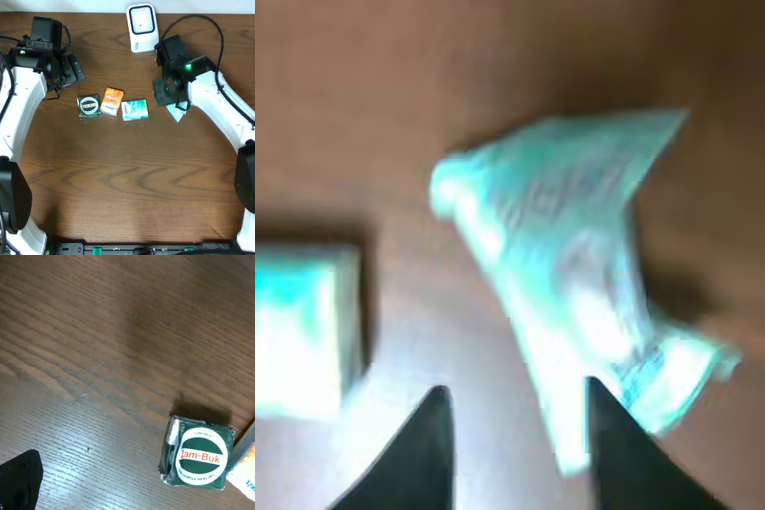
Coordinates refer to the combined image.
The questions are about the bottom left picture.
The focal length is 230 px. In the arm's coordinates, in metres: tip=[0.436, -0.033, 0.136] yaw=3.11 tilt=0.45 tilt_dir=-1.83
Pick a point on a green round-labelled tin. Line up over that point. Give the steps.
Green round-labelled tin: at (198, 457)
Spot straight below the gripper: (135, 413)
Offset right in the picture: about 0.058 m
Offset up in the picture: about -0.037 m
Picture right, in the arm's axes = (cos(yaw), sin(yaw)) = (cos(3.11), sin(3.11)) = (-1.000, 0.032)
Picture up, in the arm's axes = (-sin(yaw), cos(yaw)) = (-0.032, -1.000)
Move = offset right * picture right + offset up * picture up = 0.058 * (-1.000, 0.032) + (-0.037) * (-0.032, -1.000) = (-0.057, 0.039) m
Target = tip + move = (0.436, -0.033) + (-0.057, 0.039) = (0.379, 0.006) m
Length of the move = sqrt((-0.057)^2 + 0.039^2) = 0.069 m
Lined up before moving (within 0.02 m)? 0.069 >= 0.02, so no
